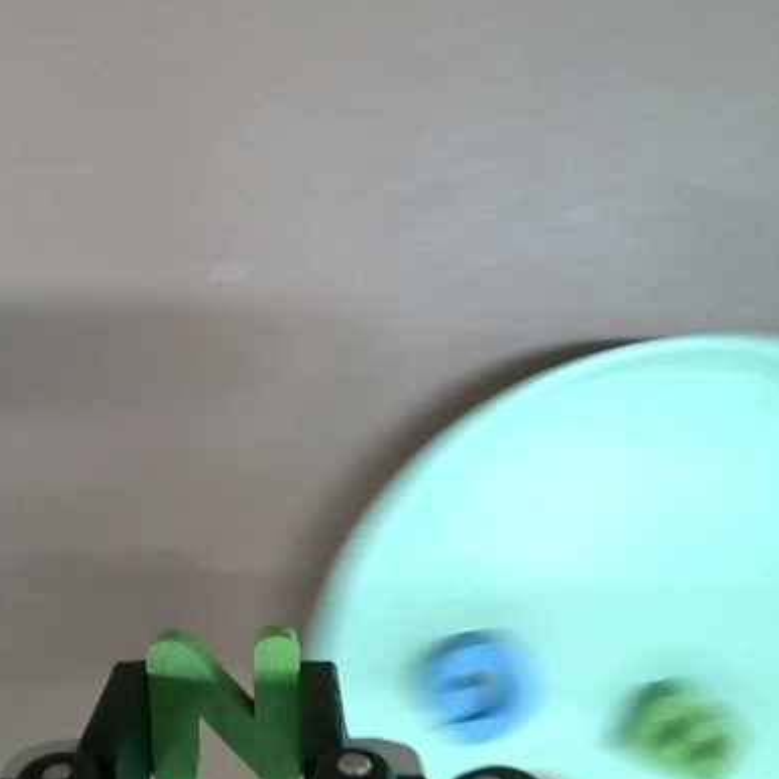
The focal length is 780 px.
From the lens, the pale green plate is about twenty-two centimetres away.
The actual length of the dark green letter at (681, 729) is close to three centimetres.
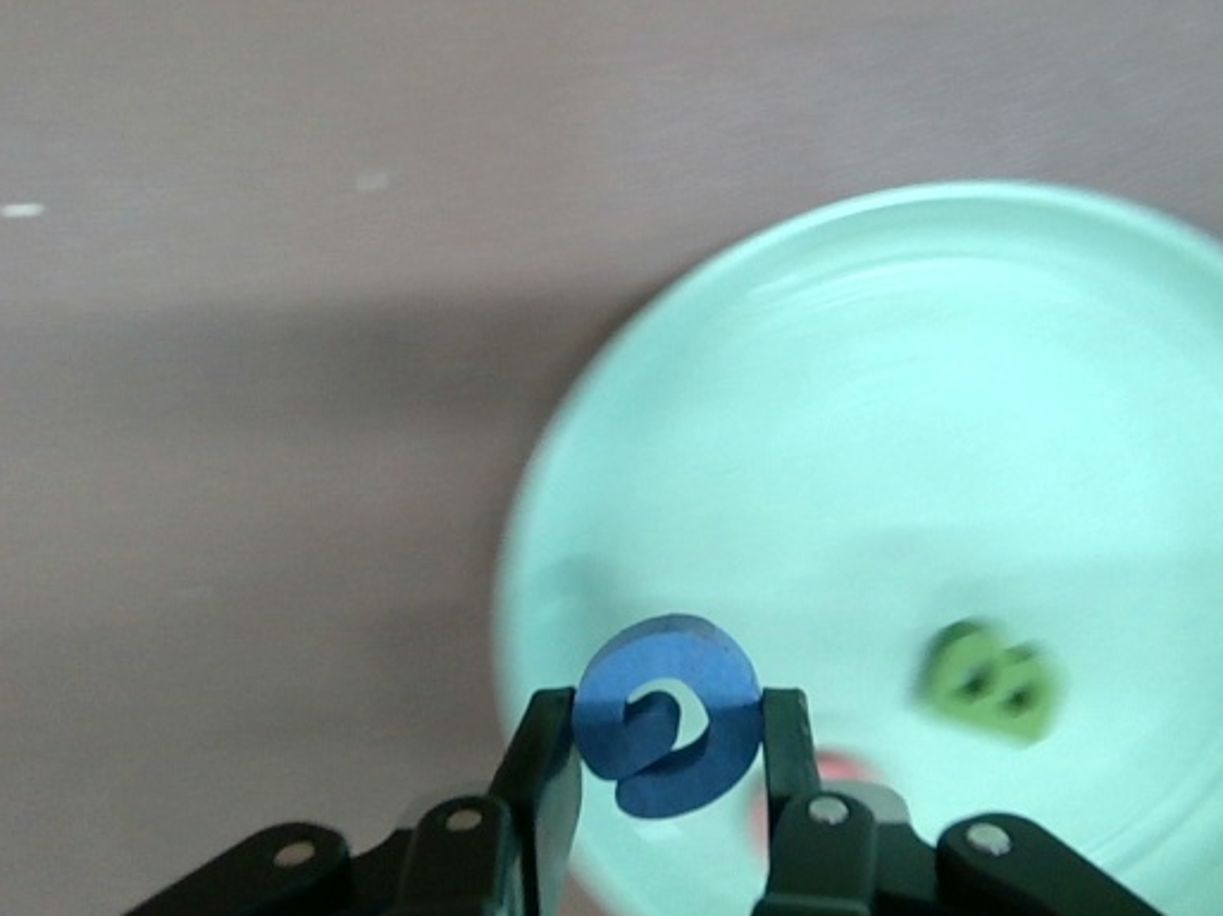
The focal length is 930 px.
From the lens, the pale green plate is about twenty-one centimetres away.
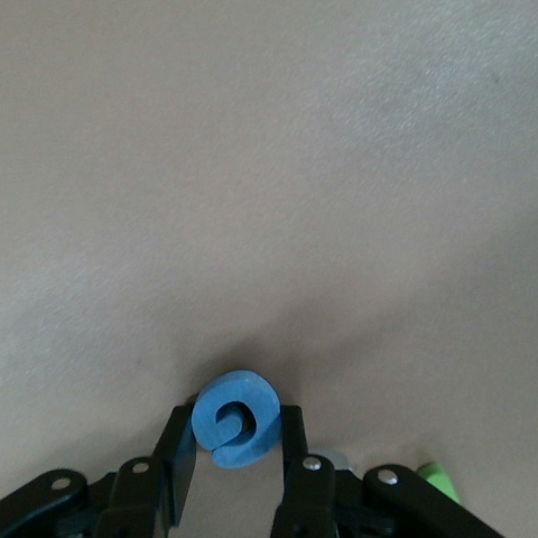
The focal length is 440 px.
From the lens, the blue foam letter is about fifteen centimetres away.
